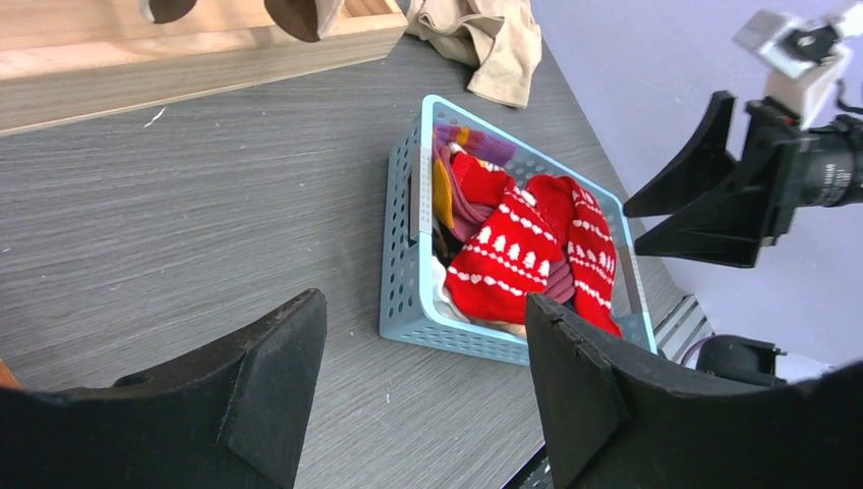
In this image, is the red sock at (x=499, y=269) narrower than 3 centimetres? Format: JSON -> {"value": false}
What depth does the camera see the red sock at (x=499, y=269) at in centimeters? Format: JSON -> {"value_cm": 34.6}
